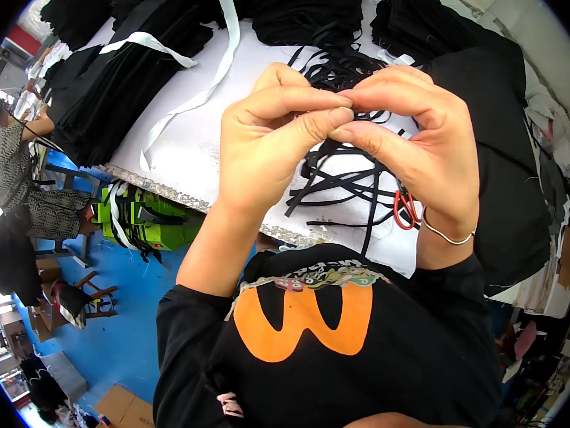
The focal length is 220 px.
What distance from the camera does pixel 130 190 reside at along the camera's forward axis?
2.711 feet

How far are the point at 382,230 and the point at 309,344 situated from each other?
16.24 inches

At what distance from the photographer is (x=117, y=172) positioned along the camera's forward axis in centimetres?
54.6

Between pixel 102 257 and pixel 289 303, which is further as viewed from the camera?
pixel 102 257

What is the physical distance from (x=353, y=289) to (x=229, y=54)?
723 millimetres

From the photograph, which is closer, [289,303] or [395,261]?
[289,303]

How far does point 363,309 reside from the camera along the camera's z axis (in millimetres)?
196

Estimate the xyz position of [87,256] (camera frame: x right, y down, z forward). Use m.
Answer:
(-1.955, 0.417, 1.459)

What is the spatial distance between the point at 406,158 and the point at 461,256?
0.193 meters

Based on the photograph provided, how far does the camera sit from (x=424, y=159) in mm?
111

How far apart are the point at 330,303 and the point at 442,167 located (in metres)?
0.172

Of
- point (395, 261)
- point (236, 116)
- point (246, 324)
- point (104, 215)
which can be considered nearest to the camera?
point (236, 116)

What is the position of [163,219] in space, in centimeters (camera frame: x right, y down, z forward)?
(-45.5, 2.1, 72.8)

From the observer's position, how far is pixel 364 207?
1.688ft

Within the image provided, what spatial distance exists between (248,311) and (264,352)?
4.8 centimetres

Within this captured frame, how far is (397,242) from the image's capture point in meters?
0.505

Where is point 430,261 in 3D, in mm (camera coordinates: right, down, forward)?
(189, 62, 234)

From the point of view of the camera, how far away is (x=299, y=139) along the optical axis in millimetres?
132

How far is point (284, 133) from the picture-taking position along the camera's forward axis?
0.134 meters

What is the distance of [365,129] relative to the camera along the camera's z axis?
12.1cm

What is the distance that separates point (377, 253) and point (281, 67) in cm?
48.4

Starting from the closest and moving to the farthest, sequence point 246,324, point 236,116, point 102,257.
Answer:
point 236,116
point 246,324
point 102,257
